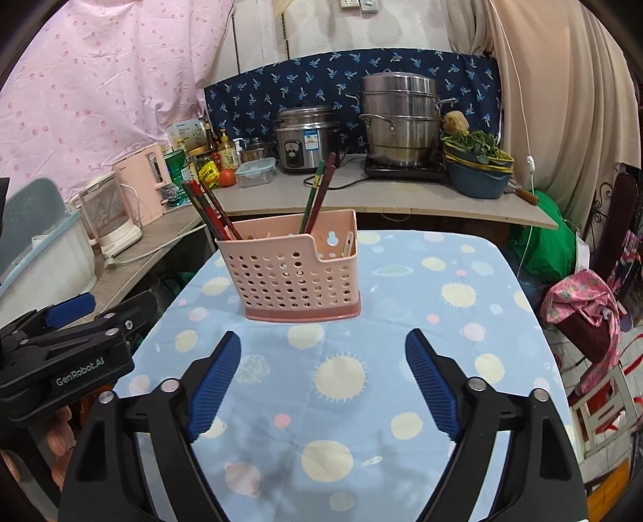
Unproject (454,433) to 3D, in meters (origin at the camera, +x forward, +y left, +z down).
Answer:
(0.053, -0.038, 0.047)

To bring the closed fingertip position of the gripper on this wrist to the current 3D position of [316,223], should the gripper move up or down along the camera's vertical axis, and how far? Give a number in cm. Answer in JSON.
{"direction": "up", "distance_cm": 10.2}

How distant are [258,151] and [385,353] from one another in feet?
3.392

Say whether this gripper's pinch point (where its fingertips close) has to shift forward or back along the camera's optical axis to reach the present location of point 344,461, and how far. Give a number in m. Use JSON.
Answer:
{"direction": "forward", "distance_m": 0.072}

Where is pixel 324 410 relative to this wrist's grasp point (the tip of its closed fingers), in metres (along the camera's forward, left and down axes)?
(0.125, -0.001, 0.125)

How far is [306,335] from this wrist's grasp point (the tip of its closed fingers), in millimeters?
227

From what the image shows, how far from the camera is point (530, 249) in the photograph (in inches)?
25.95

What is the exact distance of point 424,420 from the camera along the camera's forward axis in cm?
22.2

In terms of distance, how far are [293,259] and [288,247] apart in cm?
1.8

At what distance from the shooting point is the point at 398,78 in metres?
0.554

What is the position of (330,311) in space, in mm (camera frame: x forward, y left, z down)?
(362, -11, 61)

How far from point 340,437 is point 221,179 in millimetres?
964

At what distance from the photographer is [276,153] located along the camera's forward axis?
1066 millimetres

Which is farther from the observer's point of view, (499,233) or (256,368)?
(499,233)

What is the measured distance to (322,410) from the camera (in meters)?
0.255

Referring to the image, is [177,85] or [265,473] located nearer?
[265,473]

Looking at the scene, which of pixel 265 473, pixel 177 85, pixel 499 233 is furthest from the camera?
pixel 177 85

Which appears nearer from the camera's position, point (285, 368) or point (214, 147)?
point (285, 368)

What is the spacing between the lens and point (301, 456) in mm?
210

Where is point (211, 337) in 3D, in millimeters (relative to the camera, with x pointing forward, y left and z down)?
(360, 179, 109)

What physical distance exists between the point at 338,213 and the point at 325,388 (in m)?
0.228

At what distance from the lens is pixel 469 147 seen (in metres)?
0.546

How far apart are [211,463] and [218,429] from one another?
0.158 ft

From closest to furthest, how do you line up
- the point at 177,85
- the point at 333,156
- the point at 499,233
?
the point at 333,156 → the point at 499,233 → the point at 177,85

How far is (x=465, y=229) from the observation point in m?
0.642

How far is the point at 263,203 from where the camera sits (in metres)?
0.706

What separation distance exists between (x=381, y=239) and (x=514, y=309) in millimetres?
317
